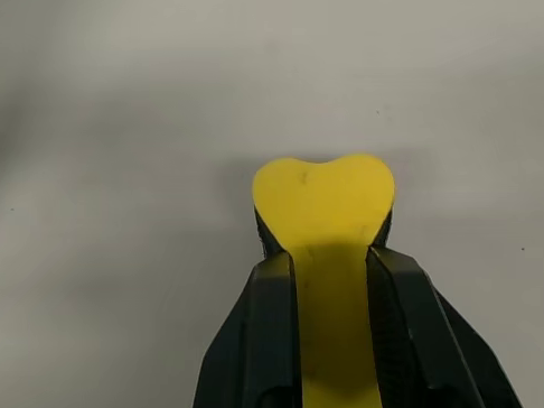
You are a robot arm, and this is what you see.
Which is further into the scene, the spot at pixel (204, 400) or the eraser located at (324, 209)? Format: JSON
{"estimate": "eraser located at (324, 209)"}

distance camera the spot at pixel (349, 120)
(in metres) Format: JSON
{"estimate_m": 0.141}

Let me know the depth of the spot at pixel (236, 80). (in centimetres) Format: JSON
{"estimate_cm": 14.6}

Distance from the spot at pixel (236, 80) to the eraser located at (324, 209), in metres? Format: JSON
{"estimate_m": 0.067}

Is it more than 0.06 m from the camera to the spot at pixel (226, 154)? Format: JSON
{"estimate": true}

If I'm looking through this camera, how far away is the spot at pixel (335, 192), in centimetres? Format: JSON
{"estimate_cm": 10.1}

